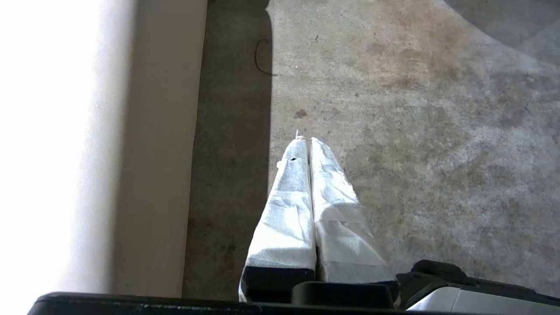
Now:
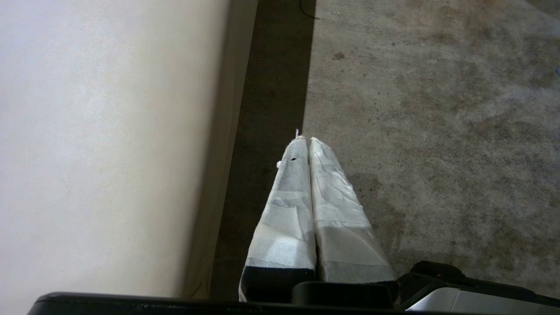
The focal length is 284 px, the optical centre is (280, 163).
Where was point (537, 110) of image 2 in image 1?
[510, 151]
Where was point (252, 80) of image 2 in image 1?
[210, 149]
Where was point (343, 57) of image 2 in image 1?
[305, 114]
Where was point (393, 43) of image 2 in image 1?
[356, 94]
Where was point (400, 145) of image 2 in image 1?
[372, 203]
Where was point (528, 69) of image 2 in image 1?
[497, 108]
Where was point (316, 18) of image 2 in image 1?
[274, 75]
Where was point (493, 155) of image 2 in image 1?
[468, 204]
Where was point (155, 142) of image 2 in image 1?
out of view
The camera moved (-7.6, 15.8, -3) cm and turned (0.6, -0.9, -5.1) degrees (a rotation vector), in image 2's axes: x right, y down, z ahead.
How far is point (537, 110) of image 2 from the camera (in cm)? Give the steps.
In image 1: (510, 151)
Lens distortion: small
Corrected for the turn = (510, 151) rotated by (-0.6, 0.9, 5.1) degrees = (518, 175)
Shift in y = 175 - 110 = 65 px
Pixels from centre = 175 - 163 = 12 px
Depth = (focal length × move down - pixels from centre × move ahead) / shift = (284 × 15.8 - 12 × (-3)) / 65 = (4487.2 - (-36)) / 65 = 4523.2 / 65 = 69.6 cm
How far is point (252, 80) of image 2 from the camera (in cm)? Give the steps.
In image 1: (210, 149)
Lens distortion: small
Corrected for the turn = (210, 149) rotated by (-0.6, 0.9, 5.1) degrees = (216, 146)
Shift in y = 146 - 80 = 66 px
Pixels from centre = 146 - 163 = -17 px
Depth = (focal length × move down - pixels from centre × move ahead) / shift = (284 × 15.8 - (-17) × (-3)) / 66 = (4487.2 - 51) / 66 = 4436.2 / 66 = 67.2 cm
